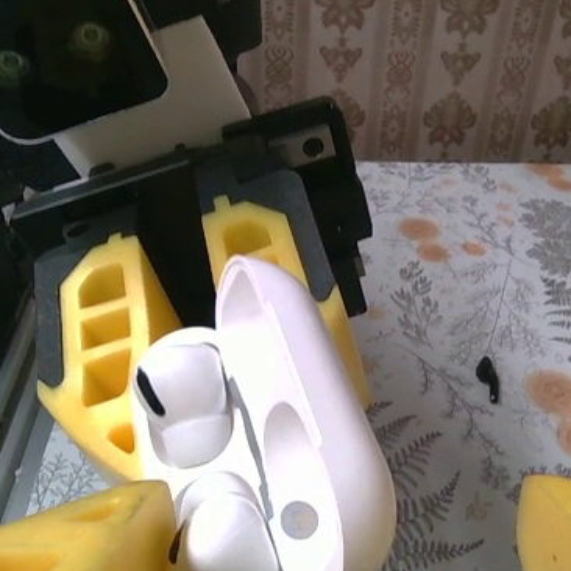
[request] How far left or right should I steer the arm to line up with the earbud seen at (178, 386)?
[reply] 2.9 centimetres to the left
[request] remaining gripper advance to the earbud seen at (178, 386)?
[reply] 1.7 centimetres
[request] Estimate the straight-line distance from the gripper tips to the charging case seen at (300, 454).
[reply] 1.1 centimetres
